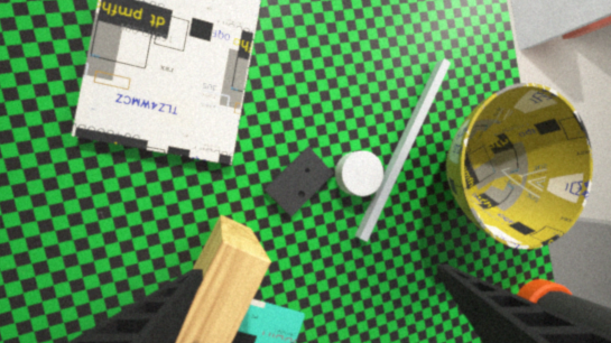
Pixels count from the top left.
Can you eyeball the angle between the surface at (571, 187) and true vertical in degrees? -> 22
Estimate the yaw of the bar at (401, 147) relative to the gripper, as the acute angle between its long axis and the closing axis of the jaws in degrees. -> 61
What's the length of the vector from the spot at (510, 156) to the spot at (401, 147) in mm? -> 147
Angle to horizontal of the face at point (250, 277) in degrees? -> 0
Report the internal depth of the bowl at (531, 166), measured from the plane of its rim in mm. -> 72
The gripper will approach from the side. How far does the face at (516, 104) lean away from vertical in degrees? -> 30
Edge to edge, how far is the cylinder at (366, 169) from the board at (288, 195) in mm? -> 4
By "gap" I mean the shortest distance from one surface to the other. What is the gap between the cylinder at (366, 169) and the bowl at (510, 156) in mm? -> 66
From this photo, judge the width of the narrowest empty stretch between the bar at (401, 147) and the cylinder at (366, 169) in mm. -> 8
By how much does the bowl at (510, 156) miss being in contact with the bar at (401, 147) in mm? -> 36
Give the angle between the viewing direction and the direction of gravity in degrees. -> 16
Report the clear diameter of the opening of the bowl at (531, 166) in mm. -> 159
